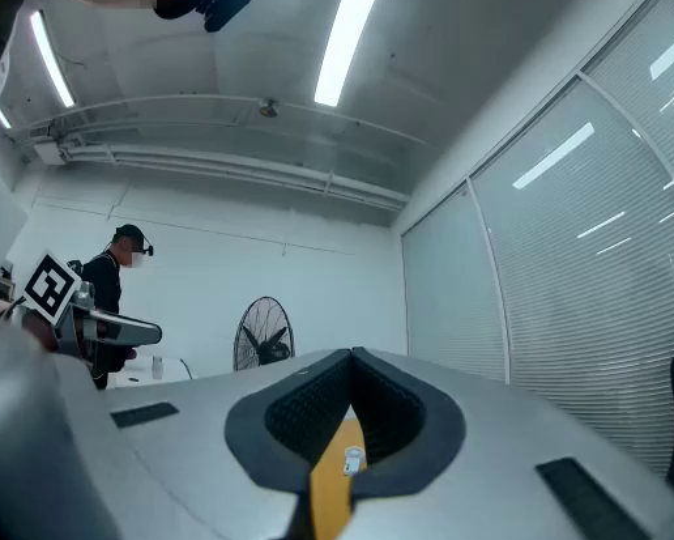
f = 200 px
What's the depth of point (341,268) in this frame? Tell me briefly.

Along the camera's viewing axis, point (341,268) is 236.1 centimetres out.

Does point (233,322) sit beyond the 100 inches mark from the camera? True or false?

false

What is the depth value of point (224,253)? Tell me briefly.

The distance between the lens and point (224,253) is 216.5 centimetres.

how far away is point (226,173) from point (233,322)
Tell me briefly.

Straight-line distance, point (233,322) to point (226,173): 169.3 centimetres.

